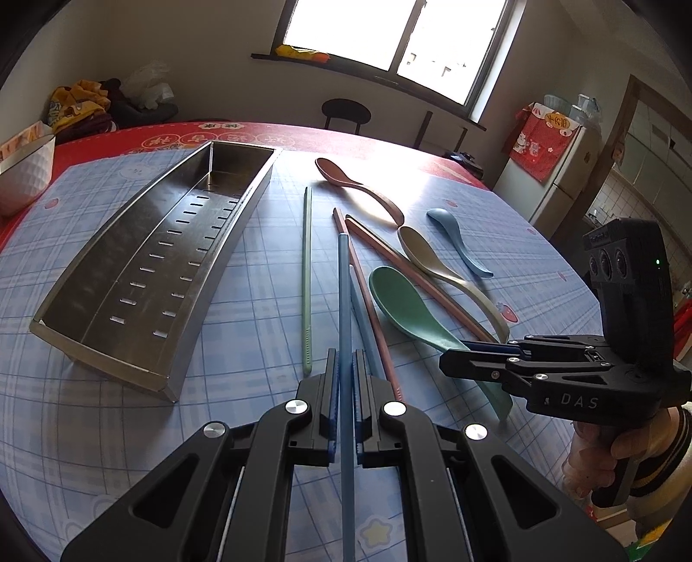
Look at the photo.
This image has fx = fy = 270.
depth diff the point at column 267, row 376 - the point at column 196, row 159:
-3.8 inches.
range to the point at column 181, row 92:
30.7 inches.
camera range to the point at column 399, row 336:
7.2 inches.
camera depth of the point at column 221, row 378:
5.0 inches.
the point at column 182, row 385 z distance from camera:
4.5 inches.
